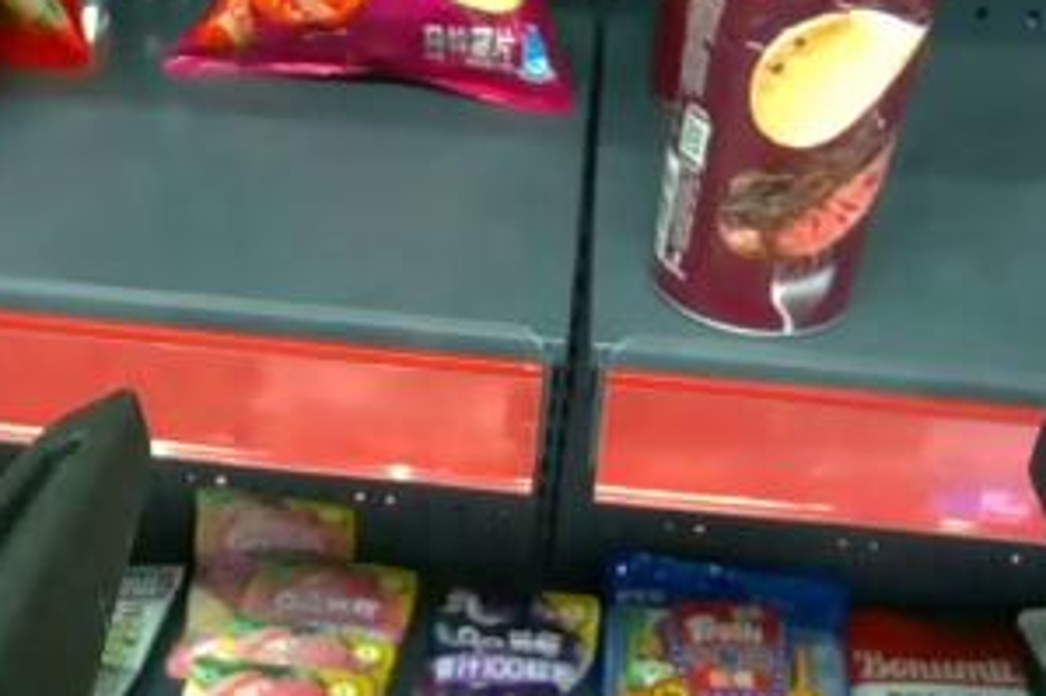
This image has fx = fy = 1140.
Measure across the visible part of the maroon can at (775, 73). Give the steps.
True size ≈ 6.3 cm
Edge pixels: (680, 59), (908, 93)
Size in pixels = √((908 - 680)² + (93 - 59)²) = 231 px
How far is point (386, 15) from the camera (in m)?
0.44
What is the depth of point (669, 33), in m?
0.45
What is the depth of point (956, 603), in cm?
80.0
